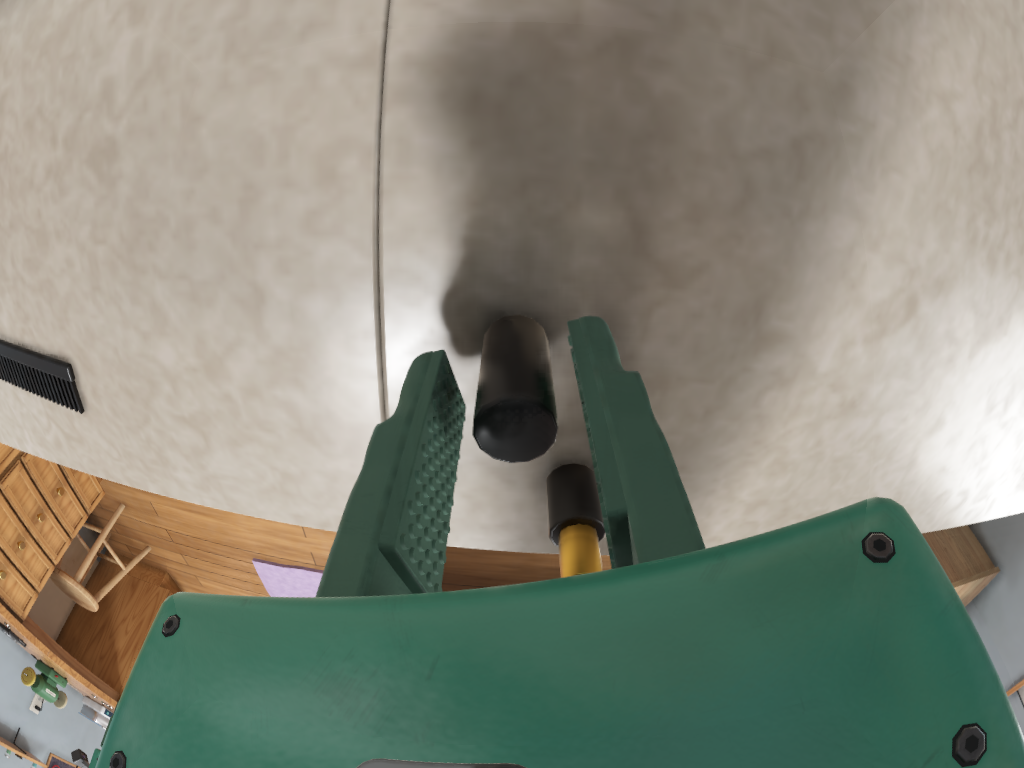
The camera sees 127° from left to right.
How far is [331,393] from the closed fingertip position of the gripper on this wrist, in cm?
7.0

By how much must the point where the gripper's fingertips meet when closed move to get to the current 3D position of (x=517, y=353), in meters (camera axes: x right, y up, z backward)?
(0.001, -0.004, 0.024)

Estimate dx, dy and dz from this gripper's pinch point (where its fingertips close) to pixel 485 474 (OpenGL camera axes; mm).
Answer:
(-11, -48, -36)

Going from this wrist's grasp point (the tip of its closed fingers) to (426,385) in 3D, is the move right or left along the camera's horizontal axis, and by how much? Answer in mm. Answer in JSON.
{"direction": "left", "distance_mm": 22}

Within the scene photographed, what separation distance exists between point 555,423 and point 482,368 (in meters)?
0.029

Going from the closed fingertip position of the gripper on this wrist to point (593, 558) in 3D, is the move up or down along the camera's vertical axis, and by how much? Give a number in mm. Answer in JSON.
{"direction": "down", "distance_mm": 69}

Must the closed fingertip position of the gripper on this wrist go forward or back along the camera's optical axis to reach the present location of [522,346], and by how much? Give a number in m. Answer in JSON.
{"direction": "back", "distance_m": 0.020}

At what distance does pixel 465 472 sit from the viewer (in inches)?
7.12

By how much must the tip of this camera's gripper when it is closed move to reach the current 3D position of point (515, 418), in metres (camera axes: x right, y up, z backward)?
(0.000, -0.020, 0.038)

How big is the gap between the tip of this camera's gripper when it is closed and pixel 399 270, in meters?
0.043

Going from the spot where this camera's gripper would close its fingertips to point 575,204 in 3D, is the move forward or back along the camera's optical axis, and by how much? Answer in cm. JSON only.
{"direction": "back", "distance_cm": 2.2}

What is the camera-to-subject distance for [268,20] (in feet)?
0.296

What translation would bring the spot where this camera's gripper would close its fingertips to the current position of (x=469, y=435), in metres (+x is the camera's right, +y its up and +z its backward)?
(-0.016, -0.031, -0.025)

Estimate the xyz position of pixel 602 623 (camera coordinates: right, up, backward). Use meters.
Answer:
(0.009, -0.024, -0.041)

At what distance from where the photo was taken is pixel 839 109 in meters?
0.100

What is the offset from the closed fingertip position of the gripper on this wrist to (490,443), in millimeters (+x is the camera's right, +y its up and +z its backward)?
(-6, -27, 33)

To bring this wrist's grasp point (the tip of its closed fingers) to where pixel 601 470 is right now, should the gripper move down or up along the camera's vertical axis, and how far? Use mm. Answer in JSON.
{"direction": "down", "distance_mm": 27}

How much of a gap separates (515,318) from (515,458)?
0.152 ft

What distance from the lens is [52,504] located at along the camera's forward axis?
98.3cm

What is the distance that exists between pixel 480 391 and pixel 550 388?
0.058 feet
